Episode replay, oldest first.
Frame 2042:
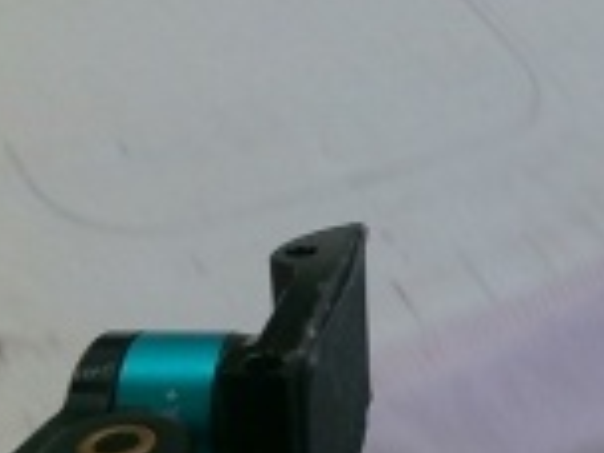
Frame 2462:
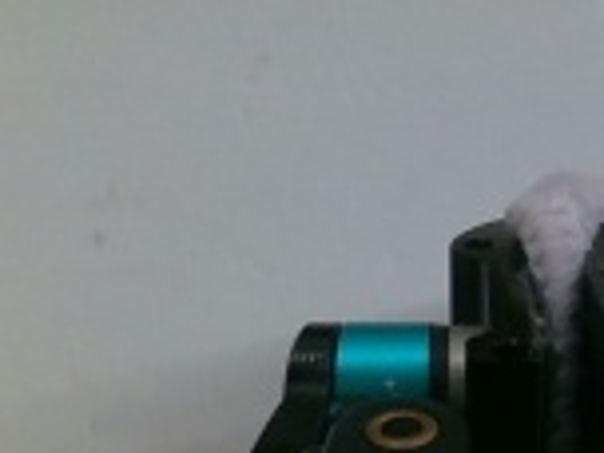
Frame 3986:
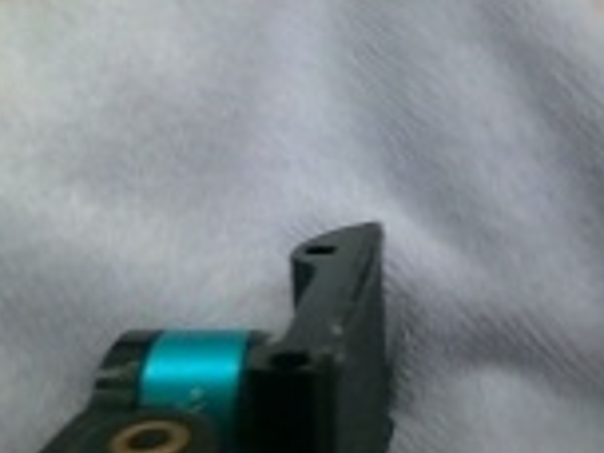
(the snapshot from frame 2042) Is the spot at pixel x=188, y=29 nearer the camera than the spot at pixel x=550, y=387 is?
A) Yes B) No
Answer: B) No
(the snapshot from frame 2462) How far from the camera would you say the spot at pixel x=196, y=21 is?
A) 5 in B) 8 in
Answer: B) 8 in
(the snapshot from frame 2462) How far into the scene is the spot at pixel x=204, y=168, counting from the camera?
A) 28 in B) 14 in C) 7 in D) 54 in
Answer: C) 7 in
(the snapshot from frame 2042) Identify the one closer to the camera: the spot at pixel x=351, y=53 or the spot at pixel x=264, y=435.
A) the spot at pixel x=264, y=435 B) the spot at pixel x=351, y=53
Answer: A) the spot at pixel x=264, y=435
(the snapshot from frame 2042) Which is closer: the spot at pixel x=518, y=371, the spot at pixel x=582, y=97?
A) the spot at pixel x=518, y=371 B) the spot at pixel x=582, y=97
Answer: A) the spot at pixel x=518, y=371
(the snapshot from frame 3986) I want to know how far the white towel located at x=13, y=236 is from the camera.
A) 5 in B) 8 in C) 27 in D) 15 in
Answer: A) 5 in
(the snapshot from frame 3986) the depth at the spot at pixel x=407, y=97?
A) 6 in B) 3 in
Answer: A) 6 in
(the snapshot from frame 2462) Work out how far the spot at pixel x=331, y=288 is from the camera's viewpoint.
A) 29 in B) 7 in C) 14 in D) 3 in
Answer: B) 7 in
